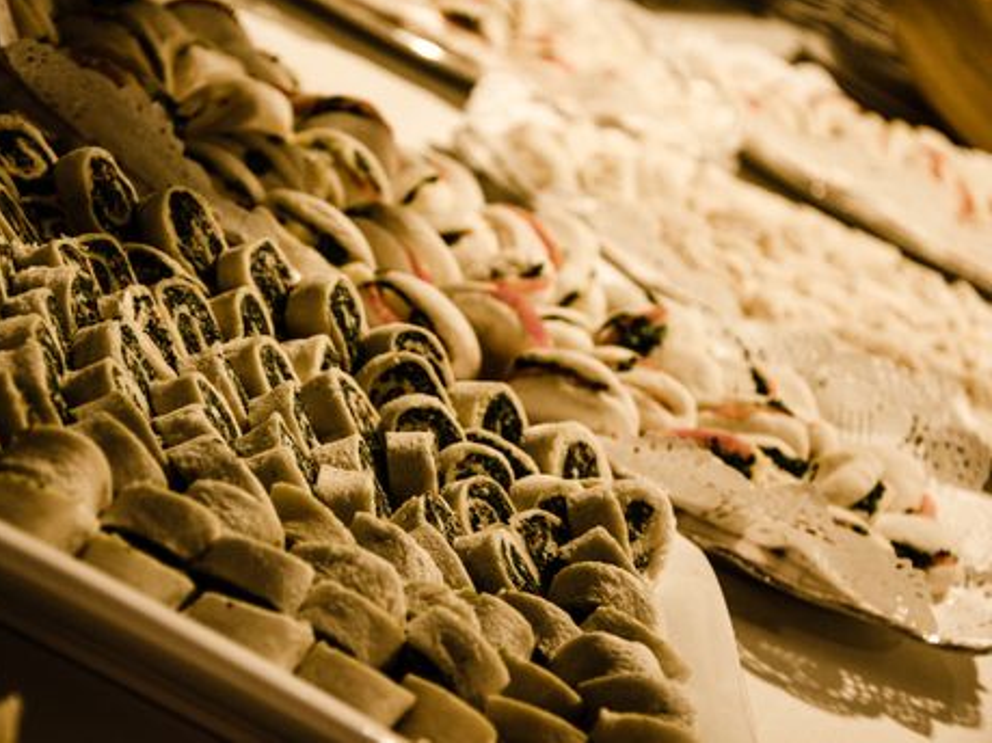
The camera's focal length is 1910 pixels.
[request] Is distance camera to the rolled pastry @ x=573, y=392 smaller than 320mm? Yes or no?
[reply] No
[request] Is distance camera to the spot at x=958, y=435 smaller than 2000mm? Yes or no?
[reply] Yes
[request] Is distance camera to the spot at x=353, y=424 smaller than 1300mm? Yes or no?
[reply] Yes
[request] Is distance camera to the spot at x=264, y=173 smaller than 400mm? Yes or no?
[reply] No
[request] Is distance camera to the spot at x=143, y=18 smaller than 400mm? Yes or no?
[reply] No
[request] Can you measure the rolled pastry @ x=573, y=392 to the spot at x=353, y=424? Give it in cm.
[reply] 14.8
